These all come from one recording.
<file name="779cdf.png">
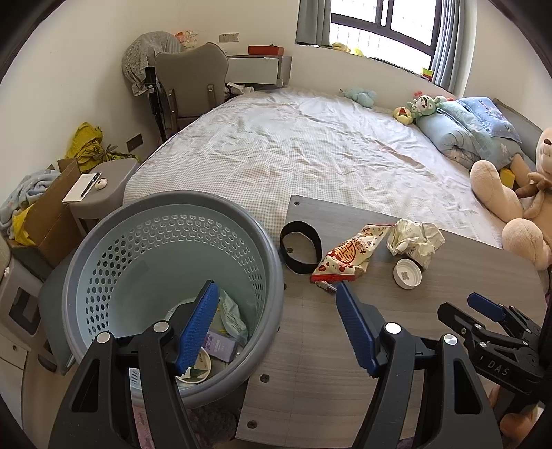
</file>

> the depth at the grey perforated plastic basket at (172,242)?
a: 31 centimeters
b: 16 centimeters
a
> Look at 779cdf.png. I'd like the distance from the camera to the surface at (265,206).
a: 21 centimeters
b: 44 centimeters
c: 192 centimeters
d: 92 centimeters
b
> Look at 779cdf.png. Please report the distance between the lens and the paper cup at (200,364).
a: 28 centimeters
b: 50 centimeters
a
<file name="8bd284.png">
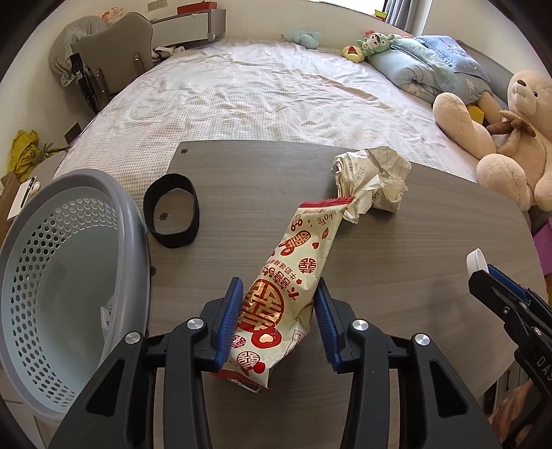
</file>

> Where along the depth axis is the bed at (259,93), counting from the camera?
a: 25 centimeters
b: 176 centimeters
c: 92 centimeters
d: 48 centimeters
d
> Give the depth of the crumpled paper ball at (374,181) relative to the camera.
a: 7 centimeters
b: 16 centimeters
b
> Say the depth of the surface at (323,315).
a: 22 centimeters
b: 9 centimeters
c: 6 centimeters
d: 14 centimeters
b
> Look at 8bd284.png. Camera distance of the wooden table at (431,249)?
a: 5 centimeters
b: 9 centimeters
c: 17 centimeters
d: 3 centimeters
c
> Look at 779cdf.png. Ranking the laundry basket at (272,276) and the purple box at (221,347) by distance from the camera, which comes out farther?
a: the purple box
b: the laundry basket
a
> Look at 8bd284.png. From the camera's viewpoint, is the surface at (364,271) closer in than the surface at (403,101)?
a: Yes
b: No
a
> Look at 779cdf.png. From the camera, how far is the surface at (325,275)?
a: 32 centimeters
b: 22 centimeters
b
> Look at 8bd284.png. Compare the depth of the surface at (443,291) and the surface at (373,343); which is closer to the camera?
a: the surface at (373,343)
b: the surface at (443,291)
a
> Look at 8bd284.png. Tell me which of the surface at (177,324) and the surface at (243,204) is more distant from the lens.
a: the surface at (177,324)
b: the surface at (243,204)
b
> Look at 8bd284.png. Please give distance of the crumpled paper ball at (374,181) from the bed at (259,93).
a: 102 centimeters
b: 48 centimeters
b
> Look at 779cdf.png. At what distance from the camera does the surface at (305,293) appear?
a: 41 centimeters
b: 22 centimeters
b
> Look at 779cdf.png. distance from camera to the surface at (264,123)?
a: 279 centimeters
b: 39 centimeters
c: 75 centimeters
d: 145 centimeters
c
